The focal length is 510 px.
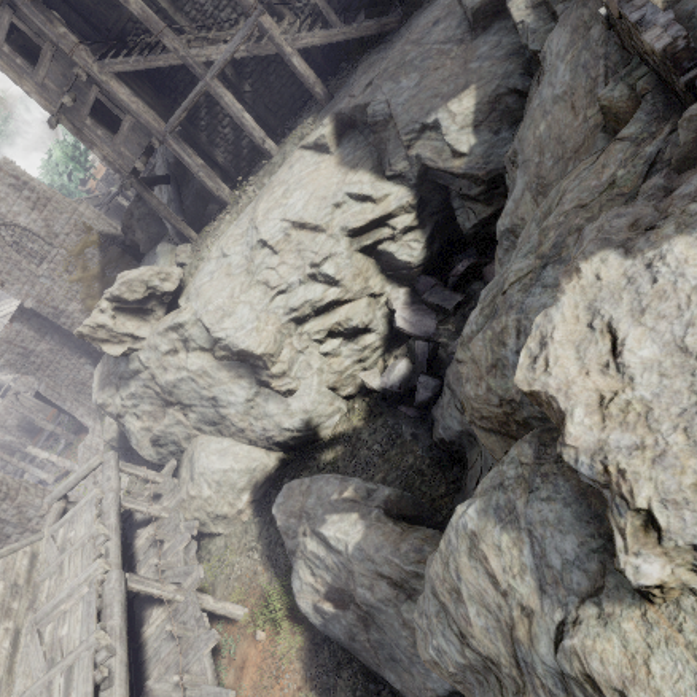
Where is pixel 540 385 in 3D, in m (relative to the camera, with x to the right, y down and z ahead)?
(1.36, 0.29, 3.82)

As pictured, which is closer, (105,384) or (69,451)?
(105,384)

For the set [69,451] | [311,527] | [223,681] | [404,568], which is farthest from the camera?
[69,451]

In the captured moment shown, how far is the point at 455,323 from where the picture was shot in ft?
44.3

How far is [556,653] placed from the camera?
3.42 m

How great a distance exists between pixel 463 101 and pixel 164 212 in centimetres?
1145

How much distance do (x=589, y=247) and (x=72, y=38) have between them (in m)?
17.5

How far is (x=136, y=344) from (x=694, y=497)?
17313mm

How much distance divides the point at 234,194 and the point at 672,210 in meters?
16.7

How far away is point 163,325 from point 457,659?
1447 centimetres

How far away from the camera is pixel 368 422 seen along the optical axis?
50.1 ft

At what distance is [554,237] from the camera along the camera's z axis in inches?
239

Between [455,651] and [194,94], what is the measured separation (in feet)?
56.6

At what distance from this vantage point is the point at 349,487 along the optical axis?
10488 millimetres

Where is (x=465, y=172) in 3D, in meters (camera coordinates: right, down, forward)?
(2.71, -4.11, 13.07)

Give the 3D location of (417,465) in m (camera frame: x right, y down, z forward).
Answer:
(1.74, 3.07, 13.10)

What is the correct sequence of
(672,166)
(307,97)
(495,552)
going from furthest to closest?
(307,97), (672,166), (495,552)

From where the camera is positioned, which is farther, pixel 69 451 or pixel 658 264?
pixel 69 451

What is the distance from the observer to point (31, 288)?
28.2 metres

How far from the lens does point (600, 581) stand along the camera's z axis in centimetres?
345

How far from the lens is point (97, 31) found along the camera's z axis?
1731 cm

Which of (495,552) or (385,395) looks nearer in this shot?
(495,552)

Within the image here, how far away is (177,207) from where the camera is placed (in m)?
19.9
